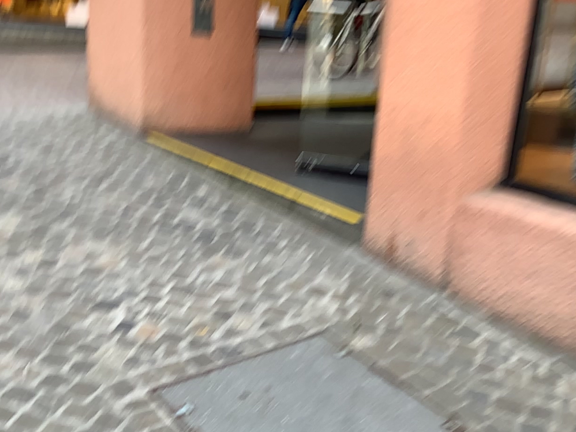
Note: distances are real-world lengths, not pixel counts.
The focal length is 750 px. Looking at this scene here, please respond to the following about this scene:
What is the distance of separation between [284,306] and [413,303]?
21.0 inches

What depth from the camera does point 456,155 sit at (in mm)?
3002

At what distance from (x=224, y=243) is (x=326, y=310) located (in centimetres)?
76

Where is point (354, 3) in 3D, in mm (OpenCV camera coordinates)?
(362, -1154, 4094)

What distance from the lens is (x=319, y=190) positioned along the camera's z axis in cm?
402

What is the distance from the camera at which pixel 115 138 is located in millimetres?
5021

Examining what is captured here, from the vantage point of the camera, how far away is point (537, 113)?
3.09 metres

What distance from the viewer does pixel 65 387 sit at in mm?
2351

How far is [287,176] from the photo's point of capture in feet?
13.9

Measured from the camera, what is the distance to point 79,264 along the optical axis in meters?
3.20

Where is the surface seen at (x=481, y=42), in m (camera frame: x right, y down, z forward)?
(0.74, -0.66, 2.87)

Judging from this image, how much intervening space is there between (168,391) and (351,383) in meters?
0.59

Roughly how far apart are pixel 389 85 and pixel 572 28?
77 cm

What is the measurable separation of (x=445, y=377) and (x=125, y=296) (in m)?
1.28

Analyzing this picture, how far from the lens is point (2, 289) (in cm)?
296

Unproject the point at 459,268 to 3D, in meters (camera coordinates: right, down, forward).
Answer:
(0.72, 0.22, 3.09)

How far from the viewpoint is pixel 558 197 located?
3088mm

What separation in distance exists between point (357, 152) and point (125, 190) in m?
1.38
